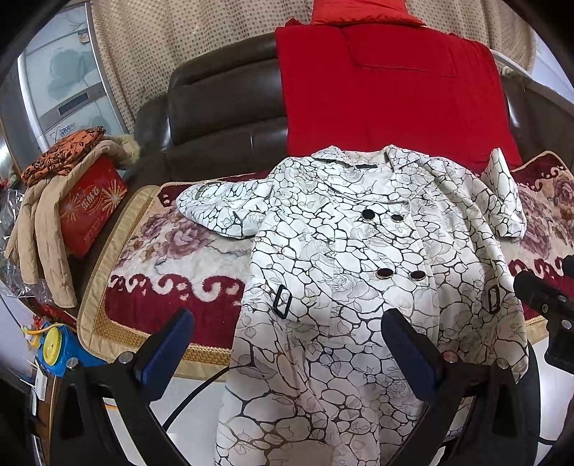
What's the distance from my viewpoint to the sofa cover @ <172, 257>? (in centimetres)
42
Give me the depth of the surface at <172, 329>. (in centimetres)
8
depth of the coat @ <358, 286>
(in centimetres)
28
Estimate depth: the surface at <138, 105>. (in centimetres)
79
Please report the distance between the lens and the surface at <264, 314>. (in centimetres)
24
At what distance from the camera does the surface at <279, 108> appear? (in centimetres)
59
Work out whether the surface at <120, 216> or the surface at <367, 293> is the more distant one.
surface at <120, 216>
